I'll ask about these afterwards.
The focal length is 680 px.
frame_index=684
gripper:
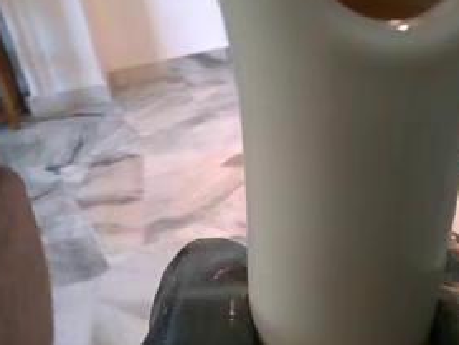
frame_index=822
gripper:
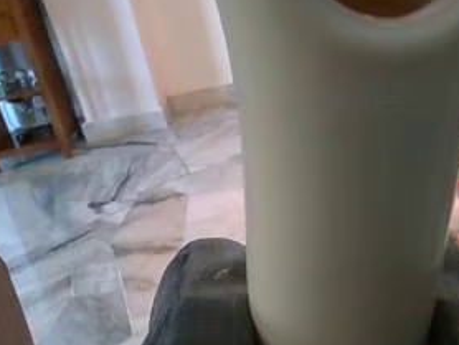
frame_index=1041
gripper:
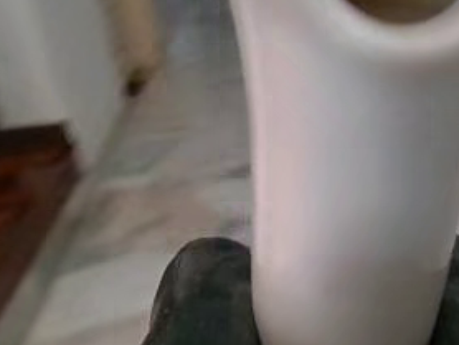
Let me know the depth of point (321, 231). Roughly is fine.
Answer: 0.06 m
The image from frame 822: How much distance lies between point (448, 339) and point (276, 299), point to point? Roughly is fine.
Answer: 0.02 m
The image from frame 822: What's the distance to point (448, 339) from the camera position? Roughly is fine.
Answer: 0.07 m
